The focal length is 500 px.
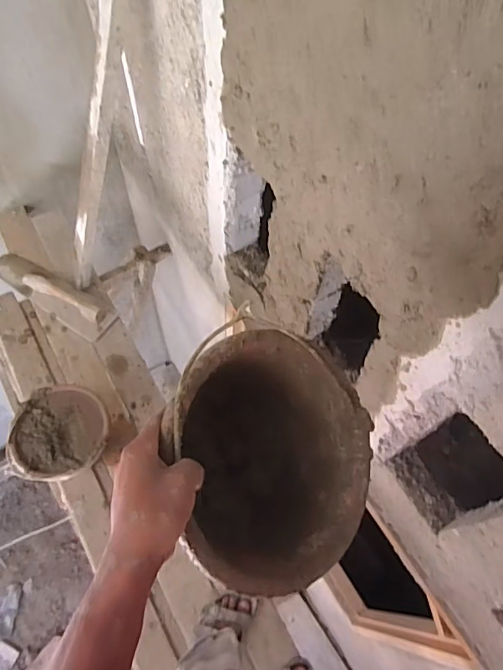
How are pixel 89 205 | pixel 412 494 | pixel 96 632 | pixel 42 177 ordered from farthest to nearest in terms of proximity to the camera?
pixel 42 177 → pixel 89 205 → pixel 412 494 → pixel 96 632

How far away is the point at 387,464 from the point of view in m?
1.100

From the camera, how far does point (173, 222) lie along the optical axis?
1.710 metres

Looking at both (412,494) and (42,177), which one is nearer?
(412,494)

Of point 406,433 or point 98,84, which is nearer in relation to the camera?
point 406,433

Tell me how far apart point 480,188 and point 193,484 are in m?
0.390

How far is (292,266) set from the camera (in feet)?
3.266

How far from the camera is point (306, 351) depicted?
0.539 metres

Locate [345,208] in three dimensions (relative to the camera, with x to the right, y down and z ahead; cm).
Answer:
(13.5, -18.1, 70.9)

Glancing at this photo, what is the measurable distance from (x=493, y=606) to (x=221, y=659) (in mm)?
573

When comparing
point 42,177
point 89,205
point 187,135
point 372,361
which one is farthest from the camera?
point 42,177

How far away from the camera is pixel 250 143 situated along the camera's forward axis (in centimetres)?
88.2

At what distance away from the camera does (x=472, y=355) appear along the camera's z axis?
0.627 m

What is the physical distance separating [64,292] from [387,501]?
119.5 cm

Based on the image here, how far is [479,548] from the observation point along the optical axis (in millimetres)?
893

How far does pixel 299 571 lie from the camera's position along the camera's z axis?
495mm

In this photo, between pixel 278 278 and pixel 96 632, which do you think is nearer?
pixel 96 632

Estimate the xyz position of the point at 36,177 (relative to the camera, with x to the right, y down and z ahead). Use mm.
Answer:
(-809, -592, 1862)

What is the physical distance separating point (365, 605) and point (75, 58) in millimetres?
2524

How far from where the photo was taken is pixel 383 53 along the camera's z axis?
52.0cm

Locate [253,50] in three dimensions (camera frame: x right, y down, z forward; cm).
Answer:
(0.3, -42.5, 73.9)

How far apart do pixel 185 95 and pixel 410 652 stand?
1.878 m

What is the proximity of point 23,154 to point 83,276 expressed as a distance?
54.4 centimetres
